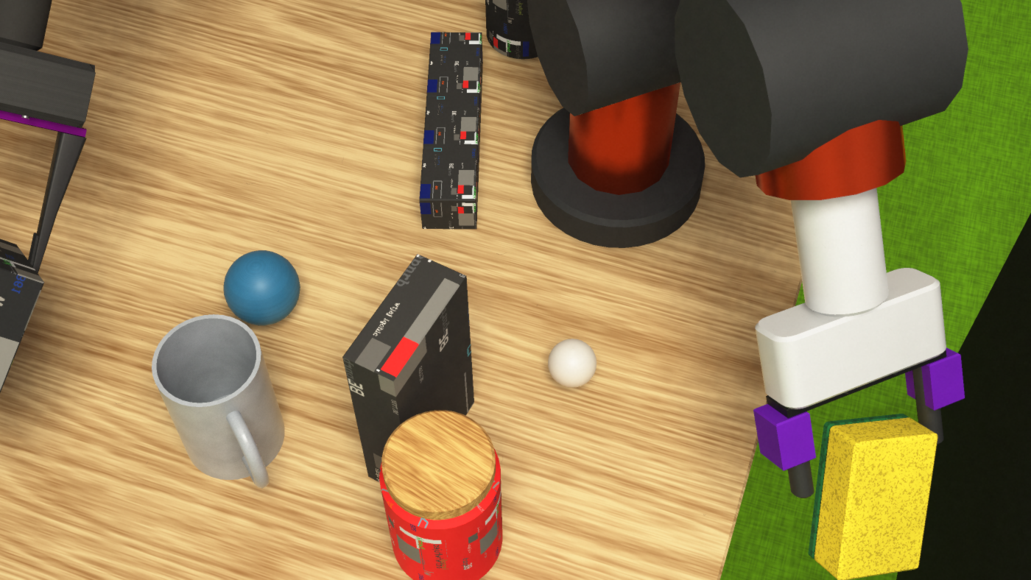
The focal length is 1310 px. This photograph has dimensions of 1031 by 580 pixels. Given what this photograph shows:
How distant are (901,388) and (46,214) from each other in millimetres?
1283

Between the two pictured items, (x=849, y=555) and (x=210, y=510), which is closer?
(x=849, y=555)

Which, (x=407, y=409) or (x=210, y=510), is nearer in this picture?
(x=407, y=409)

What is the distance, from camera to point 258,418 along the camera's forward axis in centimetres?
88.3

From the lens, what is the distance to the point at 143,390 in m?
0.967

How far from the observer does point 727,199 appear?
3.500 feet

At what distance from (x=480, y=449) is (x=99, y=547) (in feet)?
0.959

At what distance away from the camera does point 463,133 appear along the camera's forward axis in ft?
3.470

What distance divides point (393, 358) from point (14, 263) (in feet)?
0.853

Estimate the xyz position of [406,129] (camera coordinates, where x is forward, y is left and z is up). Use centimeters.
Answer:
(111.2, 9.2, 13.7)

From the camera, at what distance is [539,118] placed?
44.00 inches

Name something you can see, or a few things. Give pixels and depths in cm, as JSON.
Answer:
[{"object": "jar", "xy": [442, 497], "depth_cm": 78.2}]

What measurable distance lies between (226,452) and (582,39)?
0.368m

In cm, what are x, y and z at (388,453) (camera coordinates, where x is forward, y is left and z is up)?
(79.9, 7.8, -10.0)

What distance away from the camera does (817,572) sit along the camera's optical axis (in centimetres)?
166.4

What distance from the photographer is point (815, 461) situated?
175.3 cm

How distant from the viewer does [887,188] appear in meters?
2.019
